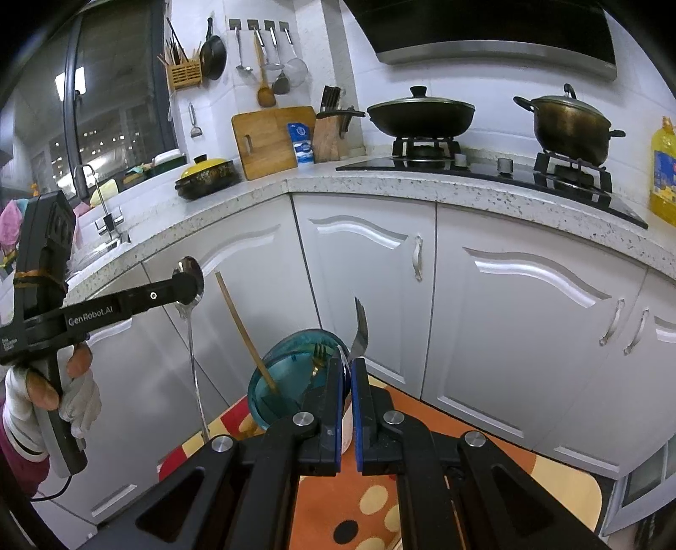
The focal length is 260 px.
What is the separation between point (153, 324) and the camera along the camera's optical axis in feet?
1.77

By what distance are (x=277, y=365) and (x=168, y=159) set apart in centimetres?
109.3

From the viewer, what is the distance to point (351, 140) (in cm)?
98.0

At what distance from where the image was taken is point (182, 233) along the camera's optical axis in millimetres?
518

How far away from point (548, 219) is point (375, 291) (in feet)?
1.60

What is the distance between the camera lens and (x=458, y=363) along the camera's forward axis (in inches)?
24.77

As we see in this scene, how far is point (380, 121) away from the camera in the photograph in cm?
60.7

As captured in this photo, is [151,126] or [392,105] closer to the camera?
[392,105]

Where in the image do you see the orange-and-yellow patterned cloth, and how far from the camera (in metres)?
(366, 479), 0.271 metres

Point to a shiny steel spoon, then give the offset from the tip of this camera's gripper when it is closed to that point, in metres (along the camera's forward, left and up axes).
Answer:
(190, 271), offset (0.061, 0.125, 0.061)

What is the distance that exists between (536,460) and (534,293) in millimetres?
304

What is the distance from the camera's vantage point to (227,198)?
0.60 m

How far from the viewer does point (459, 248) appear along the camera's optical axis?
475 mm

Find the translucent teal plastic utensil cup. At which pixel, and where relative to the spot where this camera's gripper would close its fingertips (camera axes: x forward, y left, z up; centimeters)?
(296,351), offset (18.5, 5.5, -2.7)

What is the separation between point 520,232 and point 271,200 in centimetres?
63.1

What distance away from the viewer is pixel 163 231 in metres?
0.48

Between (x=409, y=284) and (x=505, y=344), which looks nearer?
(x=505, y=344)

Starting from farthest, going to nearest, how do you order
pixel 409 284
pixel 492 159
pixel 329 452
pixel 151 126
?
pixel 151 126
pixel 492 159
pixel 409 284
pixel 329 452

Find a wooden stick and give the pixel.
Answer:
(241, 326)

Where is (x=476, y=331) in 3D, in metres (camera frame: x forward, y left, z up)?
(0.540, -0.313, -0.071)

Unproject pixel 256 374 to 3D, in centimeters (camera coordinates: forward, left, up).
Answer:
(28.6, 9.8, -8.6)
